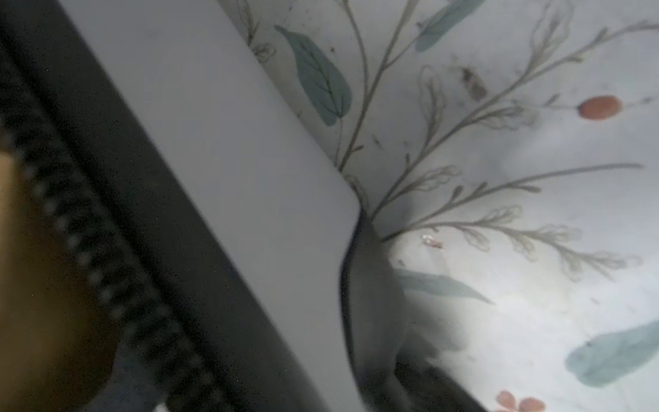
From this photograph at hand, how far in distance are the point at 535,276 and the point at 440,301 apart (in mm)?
27

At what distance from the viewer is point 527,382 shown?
0.145m

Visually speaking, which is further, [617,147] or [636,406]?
[636,406]

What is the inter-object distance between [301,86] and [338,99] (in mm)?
13

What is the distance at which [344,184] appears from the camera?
135mm

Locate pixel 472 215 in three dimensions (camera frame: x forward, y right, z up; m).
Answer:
(0.131, 0.040, -0.002)

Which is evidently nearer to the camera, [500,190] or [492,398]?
[500,190]

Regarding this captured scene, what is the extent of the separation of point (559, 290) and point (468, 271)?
0.022 metres

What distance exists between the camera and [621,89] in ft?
0.368

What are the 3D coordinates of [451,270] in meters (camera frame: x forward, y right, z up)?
(0.139, 0.036, -0.018)

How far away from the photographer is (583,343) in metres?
0.136

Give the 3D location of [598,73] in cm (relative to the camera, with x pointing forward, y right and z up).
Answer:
(11.2, 6.3, 3.1)

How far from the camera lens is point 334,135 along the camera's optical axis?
0.436 feet

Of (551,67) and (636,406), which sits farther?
(636,406)

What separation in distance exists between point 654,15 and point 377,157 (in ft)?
0.225

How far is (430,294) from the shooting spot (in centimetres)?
14.4

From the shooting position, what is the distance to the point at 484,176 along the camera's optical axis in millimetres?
127

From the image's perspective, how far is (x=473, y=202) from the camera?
5.12 inches

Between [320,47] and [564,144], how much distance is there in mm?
70

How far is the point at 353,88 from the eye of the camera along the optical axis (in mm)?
126

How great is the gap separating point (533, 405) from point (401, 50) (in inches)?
4.35
